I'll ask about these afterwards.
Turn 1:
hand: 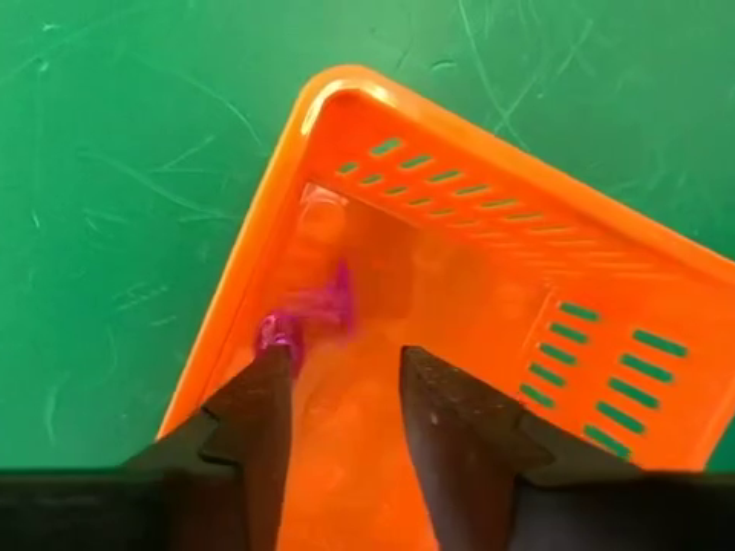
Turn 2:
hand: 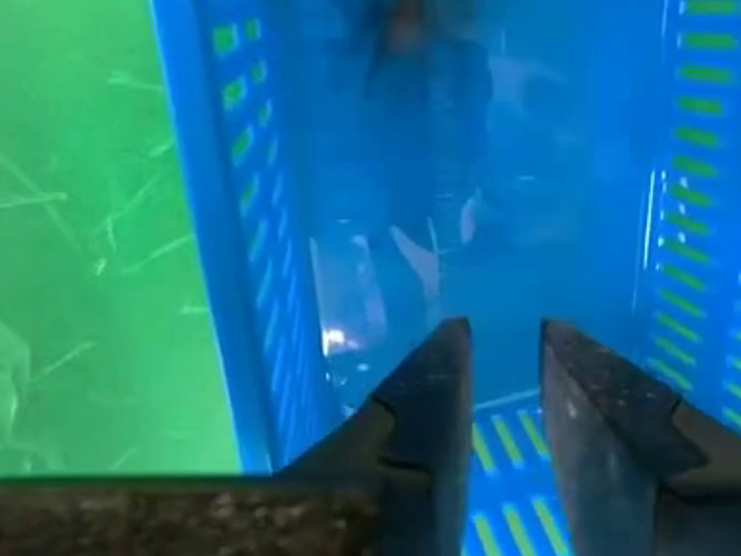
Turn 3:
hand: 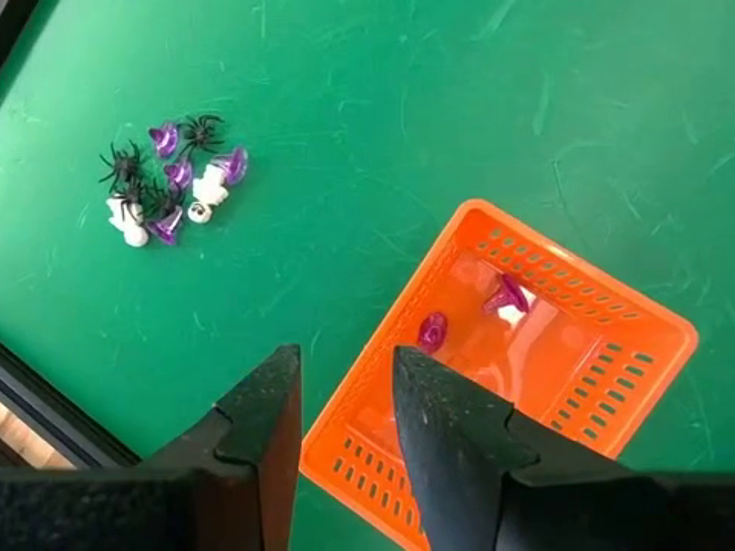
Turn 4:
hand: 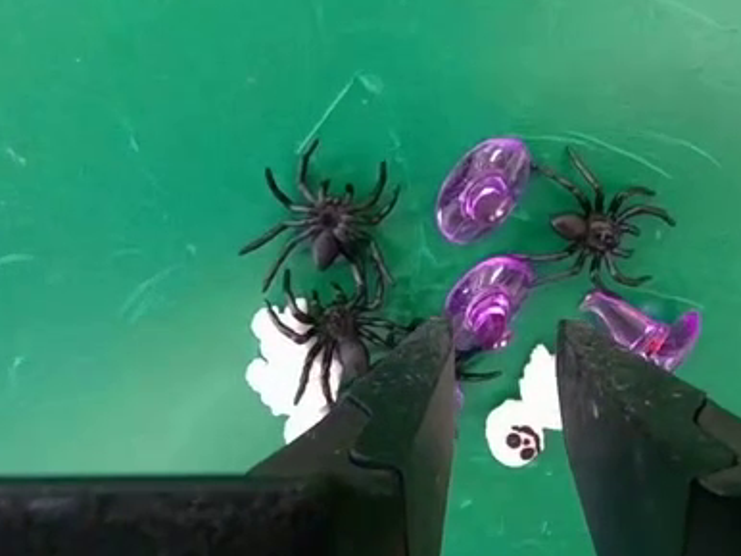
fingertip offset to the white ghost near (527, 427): Right: 1 centimetre; down: 3 centimetres; forward: 2 centimetres
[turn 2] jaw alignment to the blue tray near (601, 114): Right: 3 centimetres; up: 3 centimetres
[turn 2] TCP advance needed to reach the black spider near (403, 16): 4 centimetres
